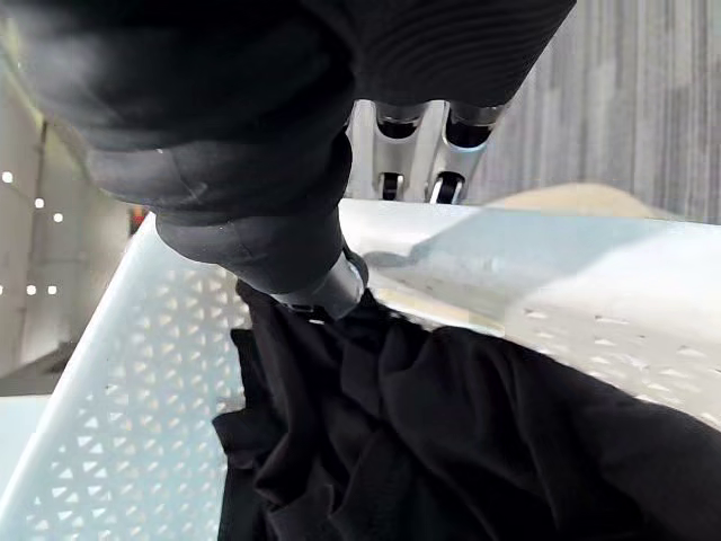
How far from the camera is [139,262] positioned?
0.163 metres

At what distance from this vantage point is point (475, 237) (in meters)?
0.104

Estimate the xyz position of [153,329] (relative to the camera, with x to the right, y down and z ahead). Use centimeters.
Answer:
(-9.6, 2.3, 16.6)

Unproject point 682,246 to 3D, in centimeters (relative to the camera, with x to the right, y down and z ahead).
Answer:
(7.4, -0.8, 7.6)

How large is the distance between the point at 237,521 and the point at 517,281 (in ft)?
0.562

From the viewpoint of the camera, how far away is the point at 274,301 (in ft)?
0.571

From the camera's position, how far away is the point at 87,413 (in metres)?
0.155

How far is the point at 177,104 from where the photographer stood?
0.039m

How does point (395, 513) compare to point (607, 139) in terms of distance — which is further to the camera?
point (607, 139)

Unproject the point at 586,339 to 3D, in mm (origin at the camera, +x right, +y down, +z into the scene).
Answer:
(63, 16, 92)

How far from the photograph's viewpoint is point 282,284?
0.069 metres

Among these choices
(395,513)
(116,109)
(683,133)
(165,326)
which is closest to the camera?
(116,109)

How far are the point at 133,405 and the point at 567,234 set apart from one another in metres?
0.191

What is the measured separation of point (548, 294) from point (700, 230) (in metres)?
0.034

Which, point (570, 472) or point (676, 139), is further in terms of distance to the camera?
point (676, 139)

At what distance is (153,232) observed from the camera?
0.542 feet

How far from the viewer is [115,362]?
6.30 inches

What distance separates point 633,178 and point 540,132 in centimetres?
22.7

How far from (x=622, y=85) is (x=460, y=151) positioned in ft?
2.327

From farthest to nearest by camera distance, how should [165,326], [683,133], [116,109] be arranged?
[683,133], [165,326], [116,109]

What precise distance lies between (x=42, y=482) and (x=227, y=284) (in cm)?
11.7

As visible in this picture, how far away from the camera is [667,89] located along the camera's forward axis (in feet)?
1.770

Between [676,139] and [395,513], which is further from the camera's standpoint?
[676,139]
